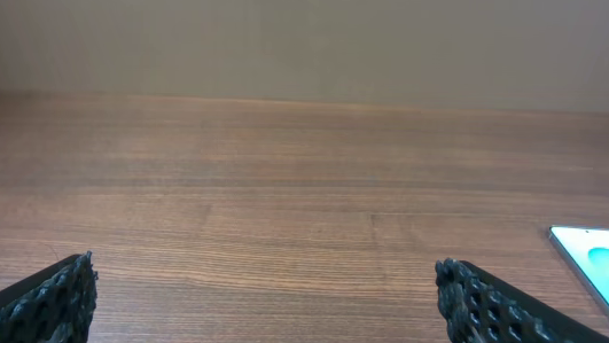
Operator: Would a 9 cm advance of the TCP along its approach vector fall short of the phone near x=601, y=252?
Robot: yes
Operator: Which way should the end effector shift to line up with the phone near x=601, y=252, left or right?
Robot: right
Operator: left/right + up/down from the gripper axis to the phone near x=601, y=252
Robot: right: 29.6 cm / down: 16.2 cm
